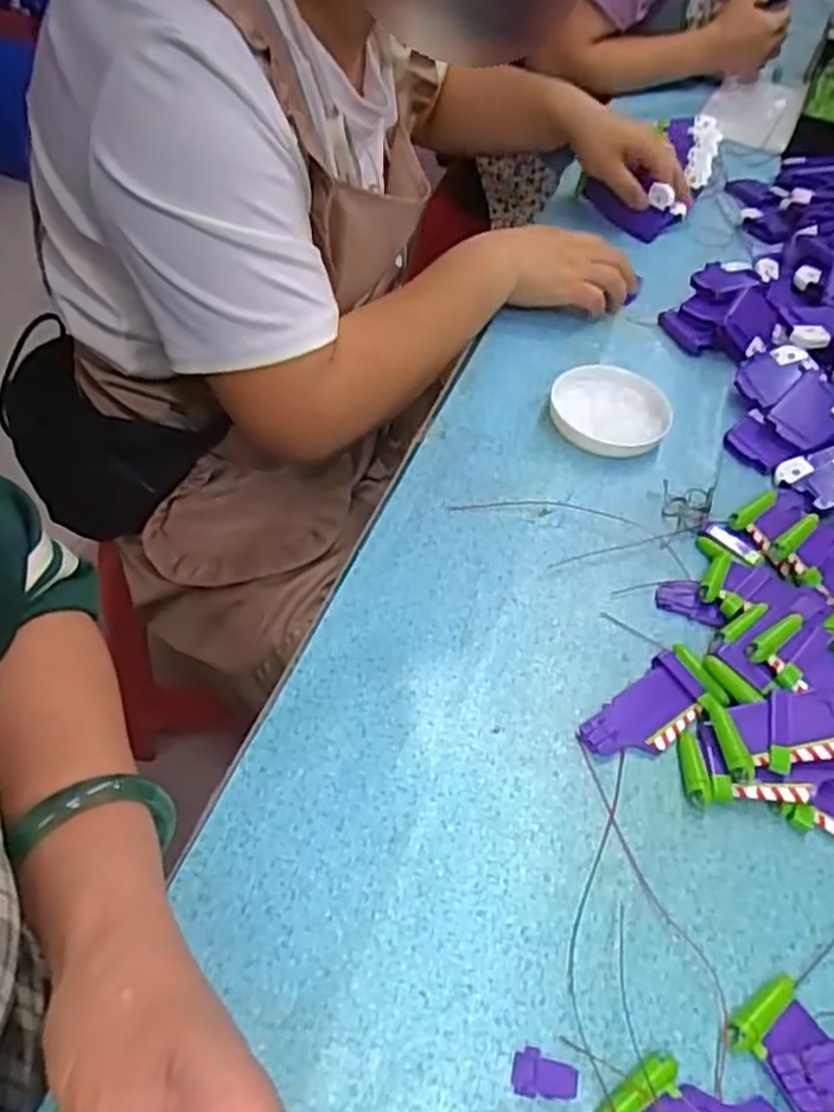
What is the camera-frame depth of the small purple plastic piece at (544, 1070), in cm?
33.1
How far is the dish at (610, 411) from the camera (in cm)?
59.3
